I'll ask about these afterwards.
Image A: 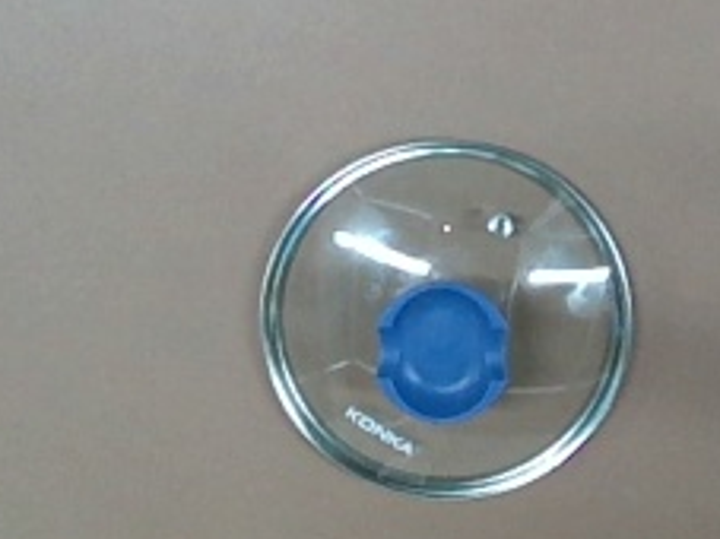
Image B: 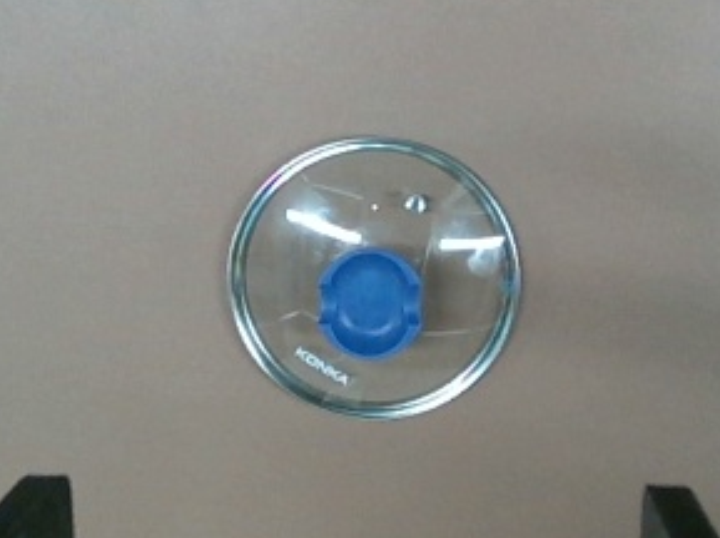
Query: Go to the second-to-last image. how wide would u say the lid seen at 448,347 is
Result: About 17.1 centimeters
